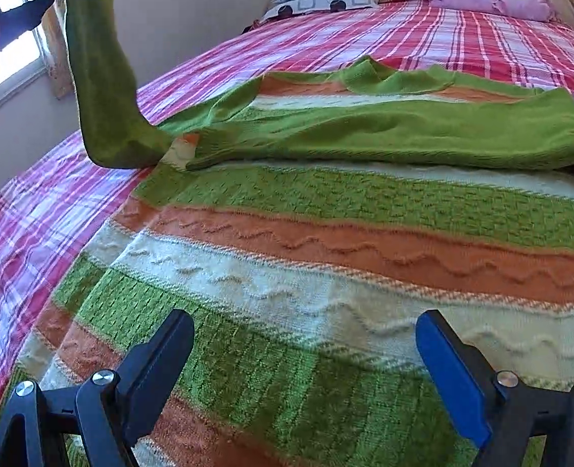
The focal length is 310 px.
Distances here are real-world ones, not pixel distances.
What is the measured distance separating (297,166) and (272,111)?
0.156 metres

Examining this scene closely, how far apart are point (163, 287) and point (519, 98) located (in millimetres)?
377

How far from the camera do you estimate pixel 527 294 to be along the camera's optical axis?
106 mm

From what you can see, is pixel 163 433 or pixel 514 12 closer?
pixel 163 433

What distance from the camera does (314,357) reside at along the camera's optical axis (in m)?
0.118

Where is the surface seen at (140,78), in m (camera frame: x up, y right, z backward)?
(0.925, -0.896, -1.557)

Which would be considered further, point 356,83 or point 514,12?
point 514,12

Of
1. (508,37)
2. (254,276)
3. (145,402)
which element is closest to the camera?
(145,402)

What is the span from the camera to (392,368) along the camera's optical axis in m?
0.107

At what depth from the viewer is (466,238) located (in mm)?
137

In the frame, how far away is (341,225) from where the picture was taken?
0.549ft

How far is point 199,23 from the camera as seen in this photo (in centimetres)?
179.5

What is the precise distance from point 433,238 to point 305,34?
0.869 m

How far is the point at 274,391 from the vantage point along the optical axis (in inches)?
4.49

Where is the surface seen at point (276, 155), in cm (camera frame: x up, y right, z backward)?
(6.0, -0.9, -23.5)

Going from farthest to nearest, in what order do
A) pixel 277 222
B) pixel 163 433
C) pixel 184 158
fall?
pixel 184 158, pixel 277 222, pixel 163 433

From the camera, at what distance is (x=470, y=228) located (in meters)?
0.141

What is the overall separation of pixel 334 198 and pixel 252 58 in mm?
612

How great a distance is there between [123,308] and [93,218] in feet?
0.568

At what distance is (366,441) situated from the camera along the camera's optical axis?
9.2cm

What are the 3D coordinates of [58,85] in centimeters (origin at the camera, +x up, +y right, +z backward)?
(75.0, -119.1, -113.9)
